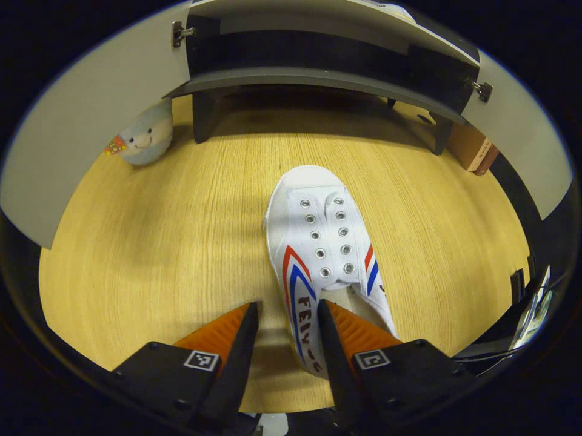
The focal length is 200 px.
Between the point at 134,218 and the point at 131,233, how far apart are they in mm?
22

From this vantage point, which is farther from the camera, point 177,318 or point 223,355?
point 177,318

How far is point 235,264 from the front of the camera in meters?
0.16

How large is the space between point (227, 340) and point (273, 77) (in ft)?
0.92

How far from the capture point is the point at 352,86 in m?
0.19

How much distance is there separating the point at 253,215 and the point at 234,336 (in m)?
0.13

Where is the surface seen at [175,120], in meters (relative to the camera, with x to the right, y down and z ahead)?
(-0.235, -0.229, 0.299)

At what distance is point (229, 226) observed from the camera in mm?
183

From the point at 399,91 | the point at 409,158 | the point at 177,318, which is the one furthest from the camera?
the point at 409,158

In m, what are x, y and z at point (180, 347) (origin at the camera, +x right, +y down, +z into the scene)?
(-0.054, 0.072, 0.063)

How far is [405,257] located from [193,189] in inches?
9.97

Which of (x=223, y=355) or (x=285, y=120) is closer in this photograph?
(x=223, y=355)

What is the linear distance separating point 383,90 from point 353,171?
148 millimetres

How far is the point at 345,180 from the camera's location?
0.23 meters

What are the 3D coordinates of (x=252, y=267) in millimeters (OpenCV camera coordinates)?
(-34, 50, 164)

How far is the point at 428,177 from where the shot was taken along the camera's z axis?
25.8 centimetres

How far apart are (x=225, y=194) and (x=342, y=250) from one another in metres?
0.14

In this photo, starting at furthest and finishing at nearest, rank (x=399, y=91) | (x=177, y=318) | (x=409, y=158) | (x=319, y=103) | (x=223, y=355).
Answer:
1. (x=319, y=103)
2. (x=409, y=158)
3. (x=399, y=91)
4. (x=177, y=318)
5. (x=223, y=355)

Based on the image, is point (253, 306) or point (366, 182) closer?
point (253, 306)

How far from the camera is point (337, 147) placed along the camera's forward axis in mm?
266

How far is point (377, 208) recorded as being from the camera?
0.690 feet

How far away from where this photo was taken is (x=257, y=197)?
0.670 ft

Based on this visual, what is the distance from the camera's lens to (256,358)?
12.0cm
